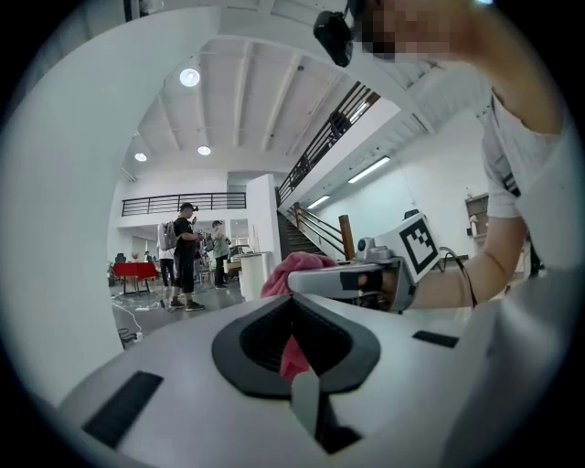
How far back from the lens is point (303, 155)?

4.27 m

Quick one: point (251, 127) or point (291, 154), which is farther out from the camera?

point (291, 154)

distance from point (291, 154) to point (251, 127)?

2.60 m

Estimate the camera's range to point (165, 186).

4.59 m

Which one is farther, camera-wise: point (403, 204) or point (261, 110)?

point (261, 110)

Roughly how far is point (261, 110) from point (303, 155) in the actual scene?

2.59 m

What depth would a depth sensor at the camera report for point (304, 110)?

4.39 m

